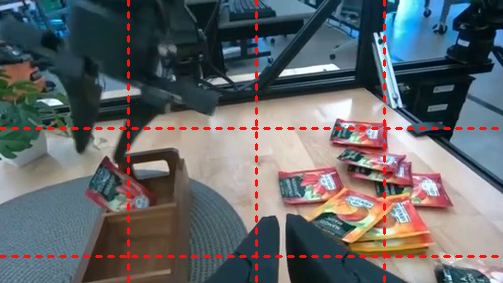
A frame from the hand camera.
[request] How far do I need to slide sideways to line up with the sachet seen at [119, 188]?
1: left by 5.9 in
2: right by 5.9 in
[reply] 1
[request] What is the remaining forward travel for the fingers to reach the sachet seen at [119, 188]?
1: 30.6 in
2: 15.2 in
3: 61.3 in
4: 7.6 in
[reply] 4
